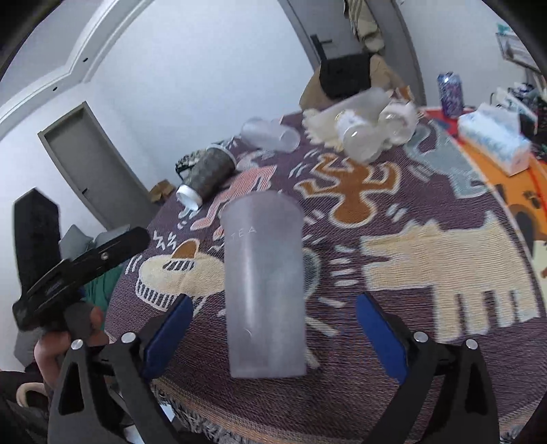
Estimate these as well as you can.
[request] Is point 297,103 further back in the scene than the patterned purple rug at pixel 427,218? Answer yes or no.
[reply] Yes.
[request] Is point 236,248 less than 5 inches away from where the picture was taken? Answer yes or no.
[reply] No.
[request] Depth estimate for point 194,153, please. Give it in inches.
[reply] 77.8 inches.
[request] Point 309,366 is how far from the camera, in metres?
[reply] 0.147 metres.
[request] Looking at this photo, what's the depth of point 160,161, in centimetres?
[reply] 223.6 centimetres.
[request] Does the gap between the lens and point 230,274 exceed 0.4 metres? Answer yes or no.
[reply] No.
